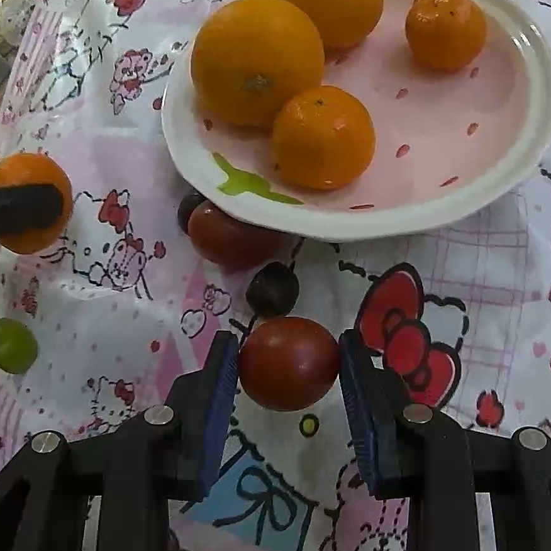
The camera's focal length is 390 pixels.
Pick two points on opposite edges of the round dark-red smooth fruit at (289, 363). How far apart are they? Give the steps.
Real size ~ 2.9 cm
Edges: (289, 316), (289, 411)
Size in the image = 411 - 316 = 95 px
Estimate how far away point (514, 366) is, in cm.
11.9
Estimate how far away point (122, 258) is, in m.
0.188
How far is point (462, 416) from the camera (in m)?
0.119
